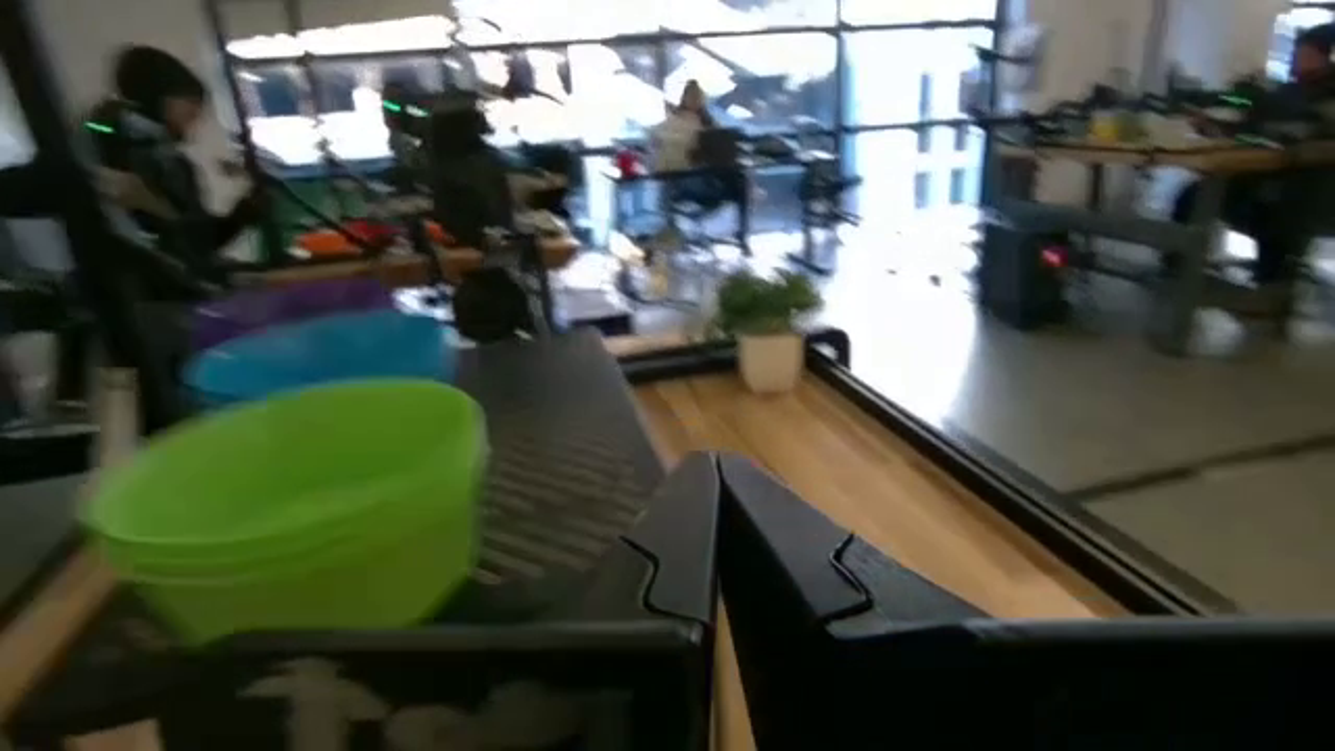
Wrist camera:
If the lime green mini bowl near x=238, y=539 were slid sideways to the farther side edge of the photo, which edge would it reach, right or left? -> right
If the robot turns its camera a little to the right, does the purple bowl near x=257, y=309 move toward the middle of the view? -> no
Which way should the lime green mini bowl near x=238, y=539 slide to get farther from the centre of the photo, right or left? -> left
